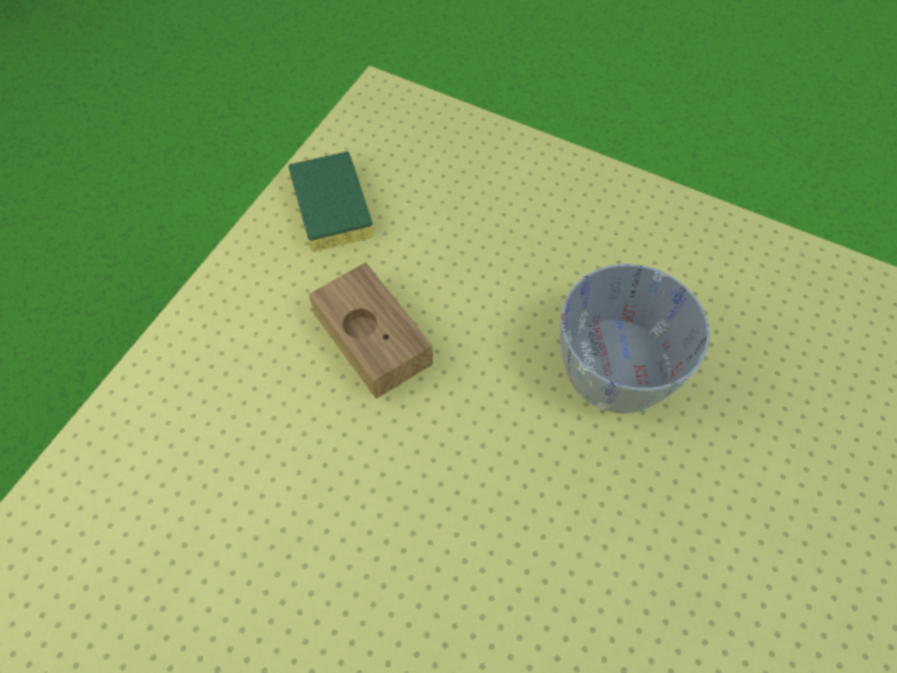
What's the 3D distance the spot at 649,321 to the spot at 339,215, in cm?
30.6
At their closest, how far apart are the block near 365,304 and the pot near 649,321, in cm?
10.8
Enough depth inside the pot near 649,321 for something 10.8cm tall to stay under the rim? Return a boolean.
false
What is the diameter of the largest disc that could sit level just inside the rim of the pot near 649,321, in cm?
11.5
